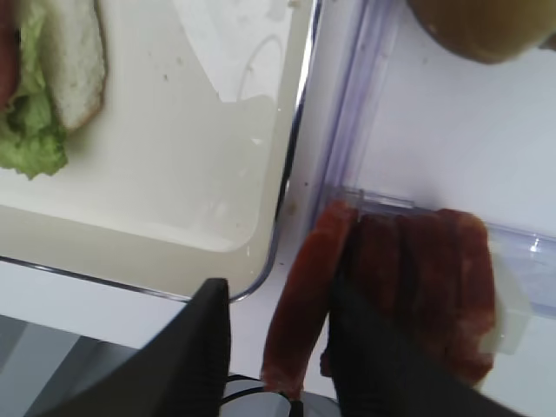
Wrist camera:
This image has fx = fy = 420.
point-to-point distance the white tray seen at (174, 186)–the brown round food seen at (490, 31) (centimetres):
13.1
